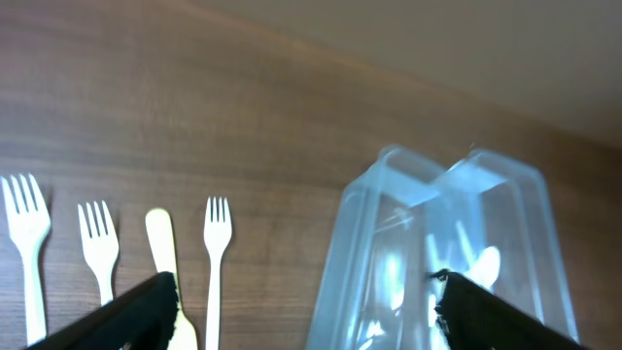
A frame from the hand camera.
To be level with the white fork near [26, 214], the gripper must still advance 159 mm.
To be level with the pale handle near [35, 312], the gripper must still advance 108 mm.
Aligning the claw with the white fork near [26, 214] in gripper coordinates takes 249 mm to the left and 78 mm down.
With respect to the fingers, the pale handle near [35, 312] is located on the left.
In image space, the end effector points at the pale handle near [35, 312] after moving down.
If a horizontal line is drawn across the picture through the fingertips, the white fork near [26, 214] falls above it.
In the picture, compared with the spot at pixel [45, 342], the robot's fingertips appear higher.
